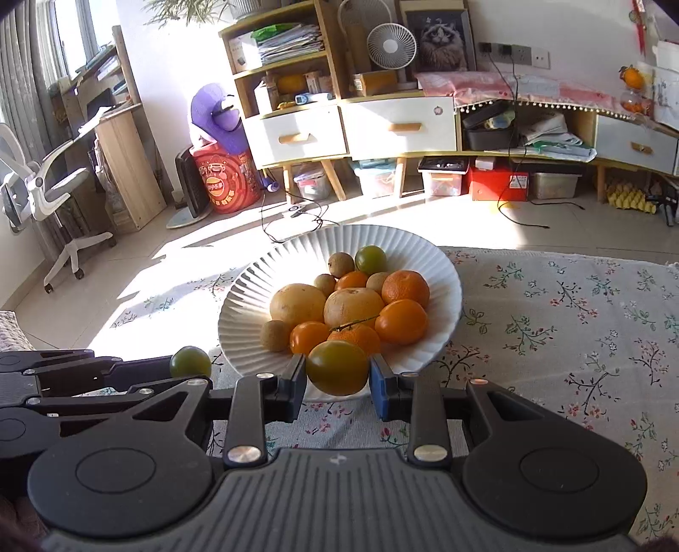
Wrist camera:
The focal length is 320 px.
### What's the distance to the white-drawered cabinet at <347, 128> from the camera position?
The white-drawered cabinet at <347, 128> sits about 98.1 centimeters away.

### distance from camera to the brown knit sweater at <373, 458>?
This image doesn't seem to have a brown knit sweater in it.

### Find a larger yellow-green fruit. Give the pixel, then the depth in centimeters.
<337, 367>, 13.0 centimeters

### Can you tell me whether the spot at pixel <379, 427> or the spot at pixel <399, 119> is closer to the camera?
The spot at pixel <379, 427>, I think.

